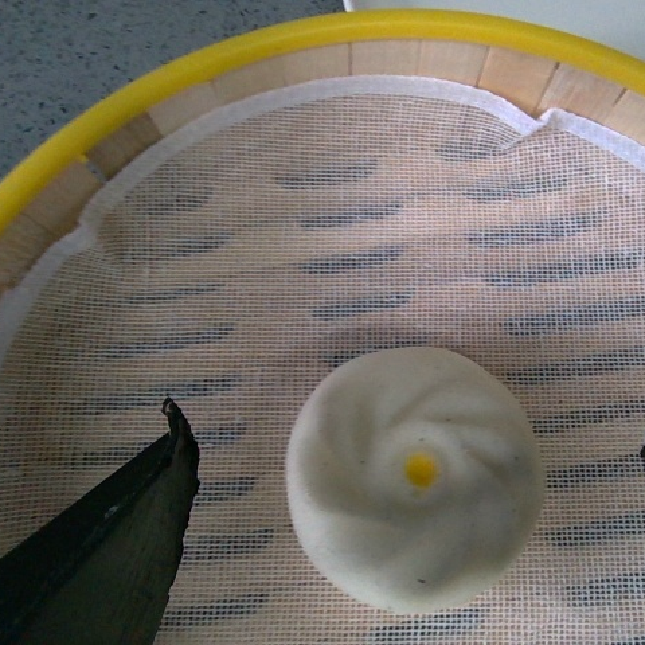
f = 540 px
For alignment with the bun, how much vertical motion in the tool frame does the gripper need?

Down by 0.4 cm.

